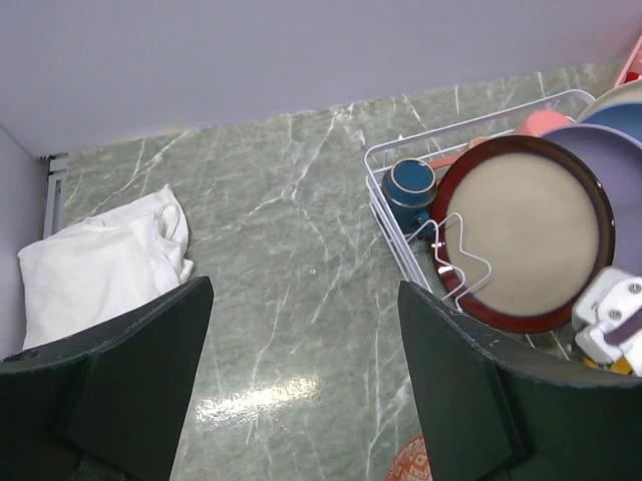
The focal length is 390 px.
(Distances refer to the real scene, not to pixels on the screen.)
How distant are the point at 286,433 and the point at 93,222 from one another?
372 millimetres

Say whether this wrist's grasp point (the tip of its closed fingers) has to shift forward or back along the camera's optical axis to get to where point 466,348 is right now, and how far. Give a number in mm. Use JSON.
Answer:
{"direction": "back", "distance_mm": 65}

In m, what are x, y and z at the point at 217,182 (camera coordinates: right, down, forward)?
(-0.148, -0.087, 0.567)

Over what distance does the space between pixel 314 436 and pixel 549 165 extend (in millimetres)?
365

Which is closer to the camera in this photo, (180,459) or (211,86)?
(180,459)

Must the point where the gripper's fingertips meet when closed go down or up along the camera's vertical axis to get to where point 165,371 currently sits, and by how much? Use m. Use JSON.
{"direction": "down", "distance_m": 0.017}

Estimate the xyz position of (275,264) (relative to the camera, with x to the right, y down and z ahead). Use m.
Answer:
(-0.058, 0.027, 0.511)

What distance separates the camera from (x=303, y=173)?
0.573m

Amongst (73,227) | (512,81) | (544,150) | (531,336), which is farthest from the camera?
(512,81)

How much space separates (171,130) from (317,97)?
0.768ft

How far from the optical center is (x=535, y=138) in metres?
0.370

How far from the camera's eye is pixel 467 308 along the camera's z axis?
451mm

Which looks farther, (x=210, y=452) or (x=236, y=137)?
(x=236, y=137)

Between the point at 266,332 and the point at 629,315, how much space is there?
1.168 feet

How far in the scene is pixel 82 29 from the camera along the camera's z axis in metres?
0.451

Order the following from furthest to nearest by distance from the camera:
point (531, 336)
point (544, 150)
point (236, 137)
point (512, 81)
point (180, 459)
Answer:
point (512, 81), point (236, 137), point (531, 336), point (180, 459), point (544, 150)

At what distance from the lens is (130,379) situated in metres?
0.088

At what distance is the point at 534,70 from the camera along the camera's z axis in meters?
0.662

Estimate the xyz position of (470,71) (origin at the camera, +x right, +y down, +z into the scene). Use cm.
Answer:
(24.6, -27.9, 63.4)

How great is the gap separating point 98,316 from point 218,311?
0.142m

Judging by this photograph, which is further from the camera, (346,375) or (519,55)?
(519,55)

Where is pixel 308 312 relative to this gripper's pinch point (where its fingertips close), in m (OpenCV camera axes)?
(-0.008, 0.067, 0.334)

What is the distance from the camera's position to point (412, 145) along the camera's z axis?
595mm

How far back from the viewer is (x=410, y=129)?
608 mm

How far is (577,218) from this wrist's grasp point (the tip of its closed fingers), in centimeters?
31.8

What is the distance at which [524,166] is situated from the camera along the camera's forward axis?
393mm

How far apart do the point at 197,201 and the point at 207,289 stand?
17.07 inches
